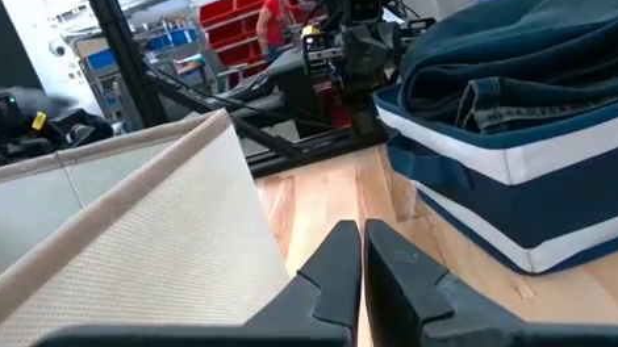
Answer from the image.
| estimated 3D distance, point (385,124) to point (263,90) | 86 cm. |
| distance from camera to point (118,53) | 72 cm. |
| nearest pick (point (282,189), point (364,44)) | Point (364,44). |
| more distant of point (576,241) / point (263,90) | Point (263,90). |
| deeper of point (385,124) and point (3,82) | Point (3,82). |
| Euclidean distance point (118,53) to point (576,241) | 71 cm. |
